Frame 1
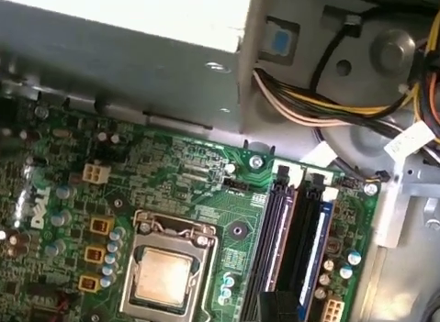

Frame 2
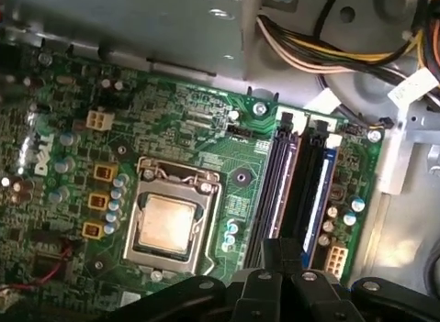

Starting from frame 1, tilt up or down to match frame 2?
down
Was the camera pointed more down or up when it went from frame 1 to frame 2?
down
